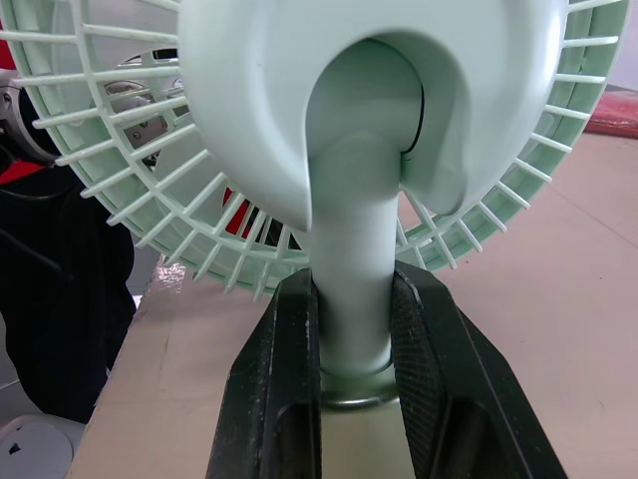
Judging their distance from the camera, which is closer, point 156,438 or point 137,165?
point 137,165

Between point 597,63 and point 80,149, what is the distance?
0.405ft

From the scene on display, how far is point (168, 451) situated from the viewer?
177 millimetres

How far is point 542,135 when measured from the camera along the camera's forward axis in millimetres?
101

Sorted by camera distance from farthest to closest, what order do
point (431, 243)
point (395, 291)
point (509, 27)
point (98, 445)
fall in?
point (98, 445) → point (431, 243) → point (395, 291) → point (509, 27)

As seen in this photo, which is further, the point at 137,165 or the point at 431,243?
the point at 431,243

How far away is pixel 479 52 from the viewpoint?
0.176 feet

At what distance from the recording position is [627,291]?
0.243m

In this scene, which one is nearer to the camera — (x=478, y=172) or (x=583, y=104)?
(x=478, y=172)

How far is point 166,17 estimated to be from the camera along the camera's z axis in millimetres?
82

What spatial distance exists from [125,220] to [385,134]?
0.065 metres

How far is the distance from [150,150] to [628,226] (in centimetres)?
36.5

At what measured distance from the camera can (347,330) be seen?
0.277 ft

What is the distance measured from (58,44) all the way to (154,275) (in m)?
0.238

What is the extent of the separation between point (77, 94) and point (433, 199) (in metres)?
0.078

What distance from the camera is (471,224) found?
106 mm

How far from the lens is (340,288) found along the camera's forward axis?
0.078m

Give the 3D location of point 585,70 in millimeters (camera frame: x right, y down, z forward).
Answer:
(67, -43, 94)

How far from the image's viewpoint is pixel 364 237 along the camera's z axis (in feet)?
0.237

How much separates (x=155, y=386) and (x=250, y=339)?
0.558 ft

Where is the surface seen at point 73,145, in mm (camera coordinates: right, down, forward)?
(-55, -22, 86)

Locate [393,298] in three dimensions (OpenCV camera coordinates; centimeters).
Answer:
(1.6, 1.2, 8.2)

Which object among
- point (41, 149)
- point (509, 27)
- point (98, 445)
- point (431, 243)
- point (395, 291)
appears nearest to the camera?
point (509, 27)
